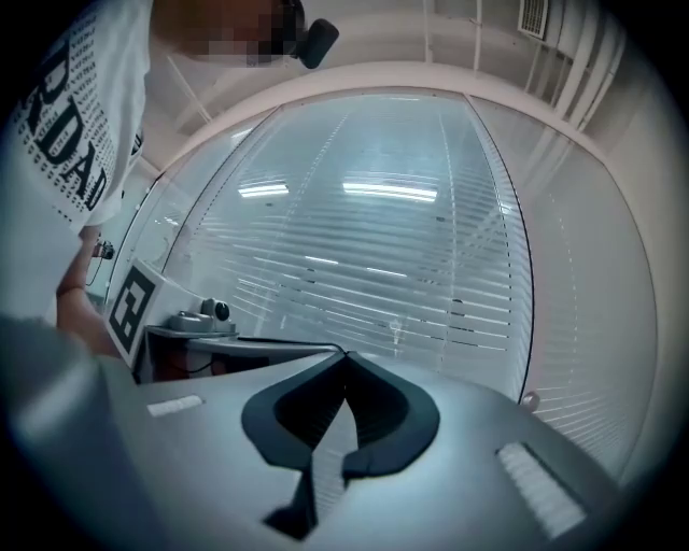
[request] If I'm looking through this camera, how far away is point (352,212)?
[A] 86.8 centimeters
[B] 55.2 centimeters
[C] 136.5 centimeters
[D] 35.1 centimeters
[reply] D
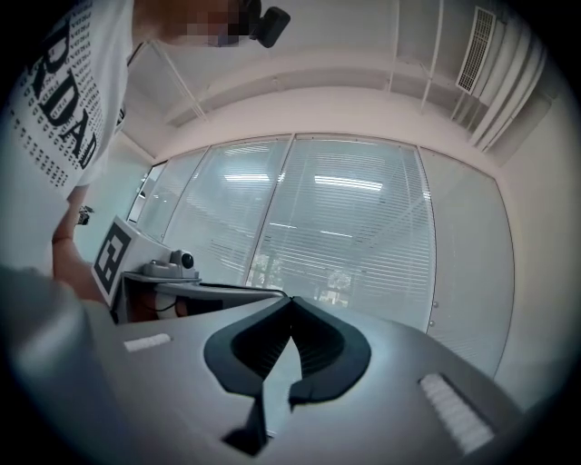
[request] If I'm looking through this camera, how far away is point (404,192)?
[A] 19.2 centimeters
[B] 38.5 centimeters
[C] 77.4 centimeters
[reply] C
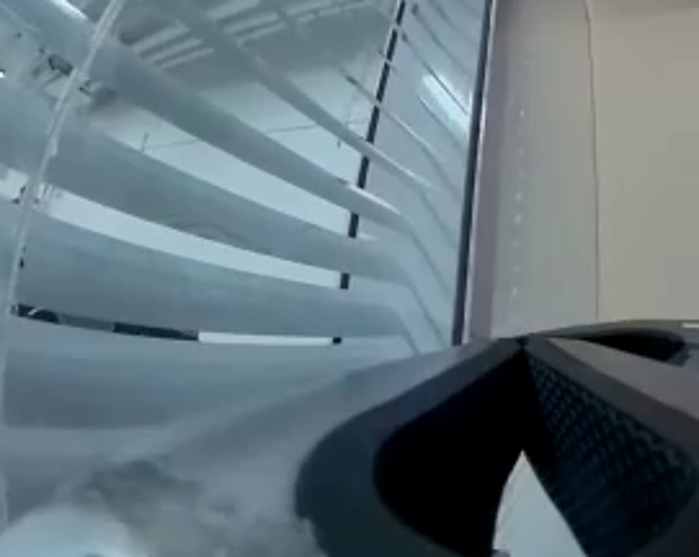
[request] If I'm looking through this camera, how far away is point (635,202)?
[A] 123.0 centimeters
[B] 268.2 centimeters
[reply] A
